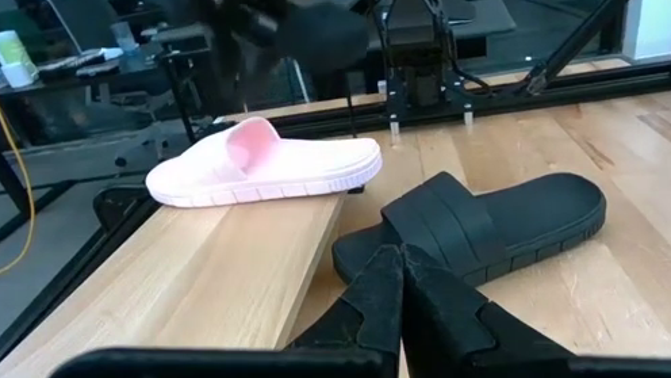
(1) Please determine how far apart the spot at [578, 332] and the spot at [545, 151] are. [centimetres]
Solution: ~27.9 cm
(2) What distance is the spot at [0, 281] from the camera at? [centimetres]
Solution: It's 206.3 cm away.
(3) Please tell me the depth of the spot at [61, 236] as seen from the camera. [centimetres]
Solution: The camera is 233.5 cm from the spot at [61, 236].
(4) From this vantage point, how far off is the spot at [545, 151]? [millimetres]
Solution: About 513 mm from the camera.
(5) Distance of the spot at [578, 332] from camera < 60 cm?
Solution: yes
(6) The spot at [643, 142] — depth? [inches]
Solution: It's roughly 19.1 in from the lens.
